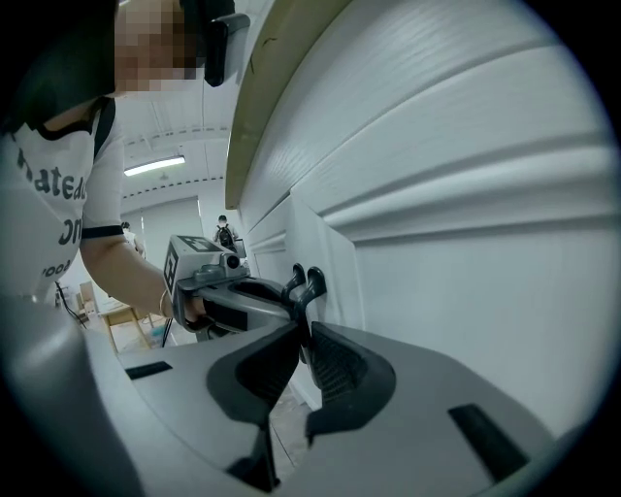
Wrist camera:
[request] For this image, determine the depth of pixel column 241, row 136. Give it in millimetres.
[reply] Pixel column 241, row 136 sits about 135 mm away.
[request] For this image, determine the depth of pixel column 206, row 234. Give it in millimetres.
[reply] Pixel column 206, row 234 sits about 4066 mm away.
[request] For this image, determine the depth of pixel column 207, row 227. Give it in millimetres.
[reply] Pixel column 207, row 227 sits about 4109 mm away.
[request] For this image, determine the depth of pixel column 180, row 248. Give it in millimetres.
[reply] Pixel column 180, row 248 sits about 148 mm away.
[request] For this image, determine the depth of pixel column 245, row 270. Give it in millimetres.
[reply] Pixel column 245, row 270 sits about 195 mm away.
[request] For this image, determine the depth of pixel column 200, row 127. Give it in millimetres.
[reply] Pixel column 200, row 127 sits about 2245 mm away.
[request] What's the range from the camera to pixel column 277, row 298, in millimetres?
[reply] 159 mm.
[request] In three-dimensional space, how far apart are pixel column 200, row 127 and pixel column 206, row 234, in millimetres?
[reply] I'd say 2973 mm.
